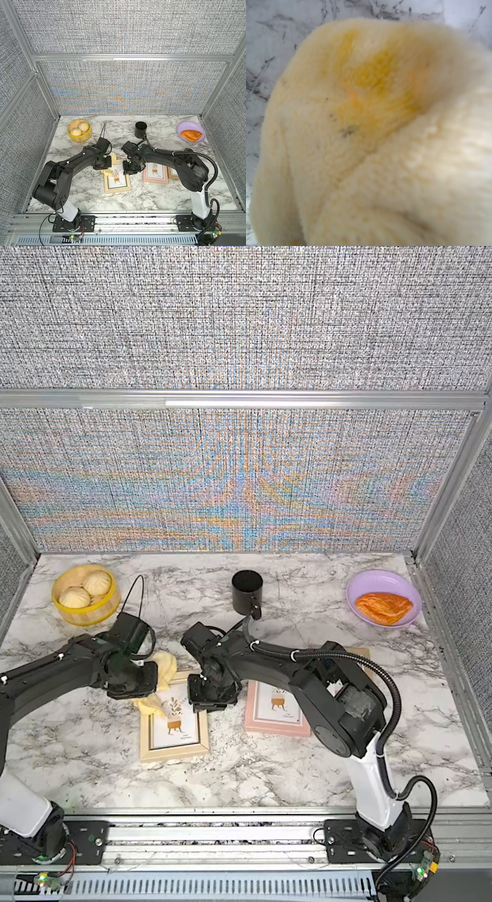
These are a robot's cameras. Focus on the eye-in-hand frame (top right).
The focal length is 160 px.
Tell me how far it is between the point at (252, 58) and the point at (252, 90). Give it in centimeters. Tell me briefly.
~1.6 centimetres

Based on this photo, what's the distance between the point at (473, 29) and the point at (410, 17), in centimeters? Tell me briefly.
That's roughly 4.9 centimetres.

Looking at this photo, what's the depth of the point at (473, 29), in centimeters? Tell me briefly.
Depth: 12.8 centimetres.

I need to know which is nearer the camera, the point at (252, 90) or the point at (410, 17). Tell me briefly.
the point at (252, 90)

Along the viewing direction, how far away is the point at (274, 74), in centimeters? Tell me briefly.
Around 8.4 centimetres.

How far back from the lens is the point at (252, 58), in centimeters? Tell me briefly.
About 7.8 centimetres from the camera.

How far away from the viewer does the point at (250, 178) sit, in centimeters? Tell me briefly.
About 9.4 centimetres from the camera.

